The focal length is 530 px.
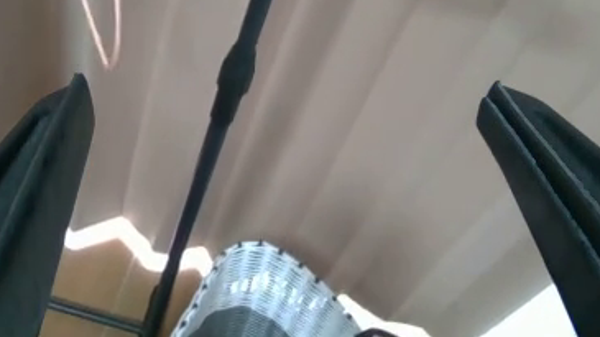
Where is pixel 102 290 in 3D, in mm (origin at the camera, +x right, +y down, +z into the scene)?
(-393, 242, 1047)

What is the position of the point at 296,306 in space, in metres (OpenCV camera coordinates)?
(-0.006, 0.203, 0.807)

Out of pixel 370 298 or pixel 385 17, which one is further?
pixel 370 298

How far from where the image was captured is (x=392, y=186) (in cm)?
96.5

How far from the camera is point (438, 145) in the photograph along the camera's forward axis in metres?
0.890

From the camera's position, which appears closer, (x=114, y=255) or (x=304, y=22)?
(x=304, y=22)

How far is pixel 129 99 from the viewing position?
828mm

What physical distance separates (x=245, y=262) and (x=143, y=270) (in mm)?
409

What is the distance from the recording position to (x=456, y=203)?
100.0cm

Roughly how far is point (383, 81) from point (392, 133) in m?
0.112

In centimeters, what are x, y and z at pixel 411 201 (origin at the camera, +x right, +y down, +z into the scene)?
(20.2, 5.8, 99.7)

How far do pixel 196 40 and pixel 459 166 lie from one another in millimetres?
491

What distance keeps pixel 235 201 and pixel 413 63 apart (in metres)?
0.428

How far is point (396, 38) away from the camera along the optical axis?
73.5 cm

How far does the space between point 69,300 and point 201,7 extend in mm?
652

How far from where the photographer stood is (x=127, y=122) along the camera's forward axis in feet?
2.839

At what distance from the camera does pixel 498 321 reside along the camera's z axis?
1.181 metres

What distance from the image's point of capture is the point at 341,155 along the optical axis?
908mm

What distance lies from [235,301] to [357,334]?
19.3 cm

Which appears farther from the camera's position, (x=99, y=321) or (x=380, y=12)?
(x=99, y=321)

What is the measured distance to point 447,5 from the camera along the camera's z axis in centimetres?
69.7
